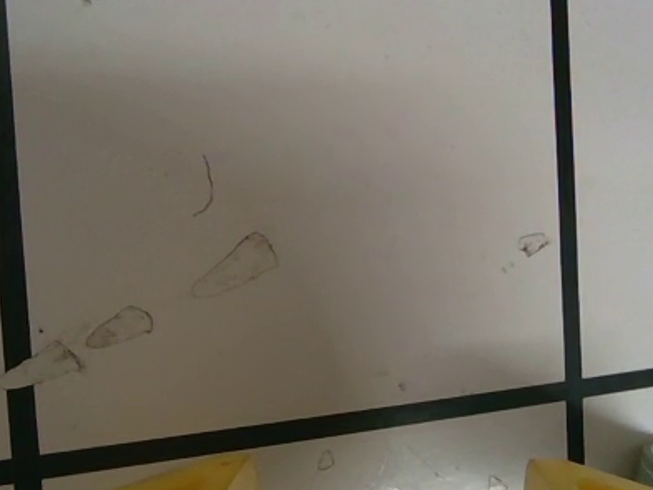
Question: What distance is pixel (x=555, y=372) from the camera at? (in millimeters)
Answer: 128 millimeters

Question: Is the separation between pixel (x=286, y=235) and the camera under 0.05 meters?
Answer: no

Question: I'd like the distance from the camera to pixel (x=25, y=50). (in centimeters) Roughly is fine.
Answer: 11 centimeters

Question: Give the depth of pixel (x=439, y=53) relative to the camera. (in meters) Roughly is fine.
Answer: 0.12 meters

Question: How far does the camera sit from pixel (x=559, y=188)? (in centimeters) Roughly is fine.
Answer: 13 centimeters

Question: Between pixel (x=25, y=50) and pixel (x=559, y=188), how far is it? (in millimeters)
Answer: 97 millimeters

